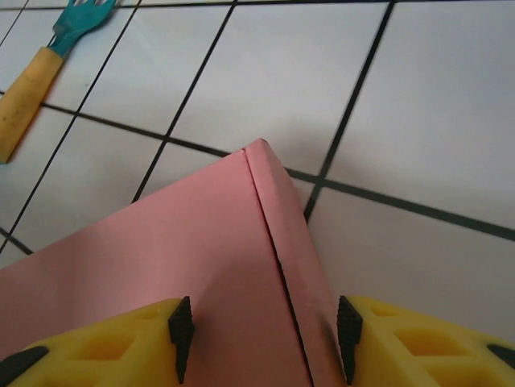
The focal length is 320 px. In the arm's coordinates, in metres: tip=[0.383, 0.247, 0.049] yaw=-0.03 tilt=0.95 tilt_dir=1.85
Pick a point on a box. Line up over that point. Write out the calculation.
Box: at (201, 258)
Going straight down, the gripper lands at: (264, 314)
Offset right in the picture ≈ -0.021 m
Offset up in the picture ≈ 0.018 m
Picture right, in the arm's axes = (cos(yaw), sin(yaw)) = (cos(-0.03), sin(-0.03)) = (1.000, -0.030)
Picture up, in the arm's axes = (-sin(yaw), cos(yaw)) = (0.030, 1.000)
Move = offset right × picture right + offset up × picture up = -0.021 × (1.000, -0.030) + 0.018 × (0.030, 1.000) = (-0.020, 0.019) m
New position = tip + move = (0.383, 0.247) + (-0.020, 0.019) = (0.363, 0.266) m
Distance to move = √((-0.020)² + 0.019²) = 0.028 m
Lined up before moving (within 0.02 m)? 0.028 ≥ 0.02, so no
